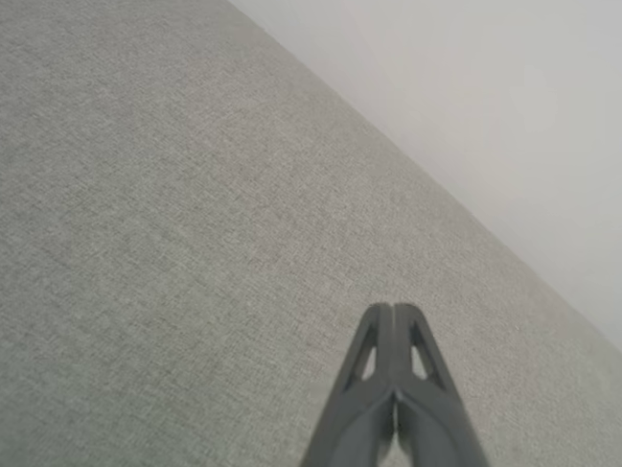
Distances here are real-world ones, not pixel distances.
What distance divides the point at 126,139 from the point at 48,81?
1.73 inches

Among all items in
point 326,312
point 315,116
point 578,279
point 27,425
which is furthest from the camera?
point 578,279

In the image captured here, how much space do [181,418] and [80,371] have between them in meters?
0.04

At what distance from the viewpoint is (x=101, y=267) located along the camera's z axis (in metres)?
0.19

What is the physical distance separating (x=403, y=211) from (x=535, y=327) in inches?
4.86

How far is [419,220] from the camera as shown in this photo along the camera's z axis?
1.060ft

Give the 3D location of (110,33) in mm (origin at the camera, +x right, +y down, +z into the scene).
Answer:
(-113, -115, 292)

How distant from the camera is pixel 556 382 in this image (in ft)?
0.92

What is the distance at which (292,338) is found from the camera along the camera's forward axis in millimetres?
212

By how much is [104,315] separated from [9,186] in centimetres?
6.1

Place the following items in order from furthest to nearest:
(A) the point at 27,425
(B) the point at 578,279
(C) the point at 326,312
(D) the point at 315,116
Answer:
(B) the point at 578,279, (D) the point at 315,116, (C) the point at 326,312, (A) the point at 27,425

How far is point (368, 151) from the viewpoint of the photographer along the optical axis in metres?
0.35

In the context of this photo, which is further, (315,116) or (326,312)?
(315,116)

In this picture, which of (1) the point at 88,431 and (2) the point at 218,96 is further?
(2) the point at 218,96

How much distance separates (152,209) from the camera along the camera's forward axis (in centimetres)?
22.0

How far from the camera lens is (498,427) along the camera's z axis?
0.771 ft

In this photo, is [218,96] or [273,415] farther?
[218,96]

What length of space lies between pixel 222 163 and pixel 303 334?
0.10 m

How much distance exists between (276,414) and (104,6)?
26.5 cm

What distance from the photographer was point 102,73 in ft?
0.86

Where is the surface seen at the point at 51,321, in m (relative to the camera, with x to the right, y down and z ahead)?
(-0.086, 0.030, 0.174)

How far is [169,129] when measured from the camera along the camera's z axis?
258 millimetres

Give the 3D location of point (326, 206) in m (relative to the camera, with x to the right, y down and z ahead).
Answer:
(0.009, -0.016, 0.280)
